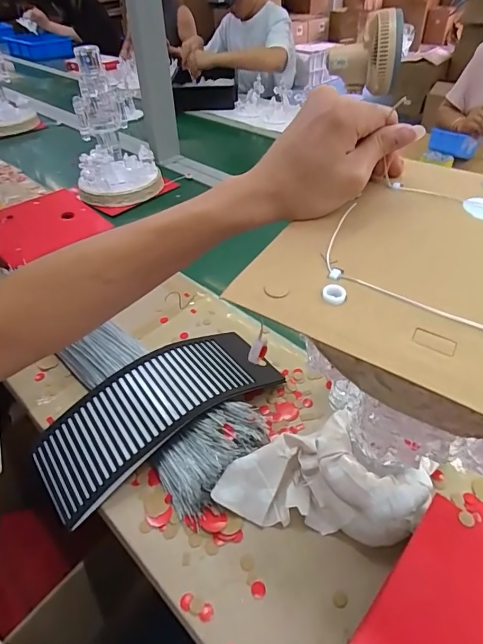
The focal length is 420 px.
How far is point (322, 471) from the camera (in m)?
0.428
